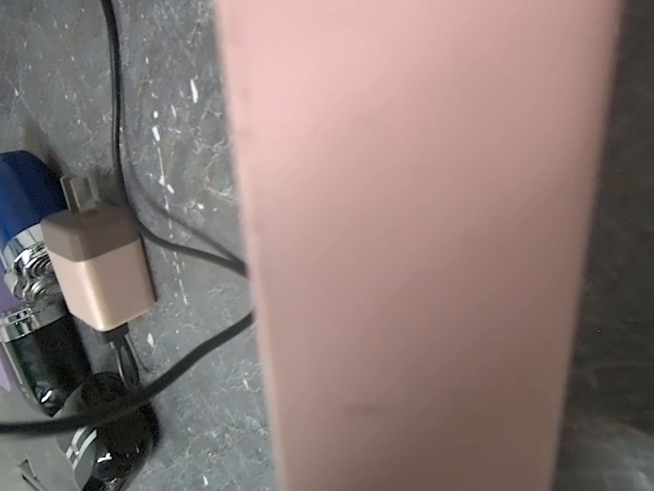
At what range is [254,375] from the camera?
0.217 m

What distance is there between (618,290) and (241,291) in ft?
0.459

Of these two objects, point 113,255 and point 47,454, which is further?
point 47,454

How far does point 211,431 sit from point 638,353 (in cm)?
21.3

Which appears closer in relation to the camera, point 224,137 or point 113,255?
point 224,137

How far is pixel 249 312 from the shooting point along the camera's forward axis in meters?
0.203

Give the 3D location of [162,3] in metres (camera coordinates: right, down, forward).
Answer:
(-0.053, -0.076, 0.179)

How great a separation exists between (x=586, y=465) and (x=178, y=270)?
17.7 cm

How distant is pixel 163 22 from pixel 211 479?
0.205 m

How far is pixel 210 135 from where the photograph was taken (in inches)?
7.27

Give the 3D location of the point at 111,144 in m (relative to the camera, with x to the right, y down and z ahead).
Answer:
(-0.091, -0.043, 0.246)

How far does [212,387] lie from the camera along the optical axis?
0.250 m

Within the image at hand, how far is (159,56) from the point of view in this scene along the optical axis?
7.58 inches

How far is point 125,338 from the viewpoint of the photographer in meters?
0.314

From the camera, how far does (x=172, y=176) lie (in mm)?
214

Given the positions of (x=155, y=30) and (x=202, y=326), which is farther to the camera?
(x=202, y=326)

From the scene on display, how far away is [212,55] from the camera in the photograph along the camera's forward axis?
168 mm
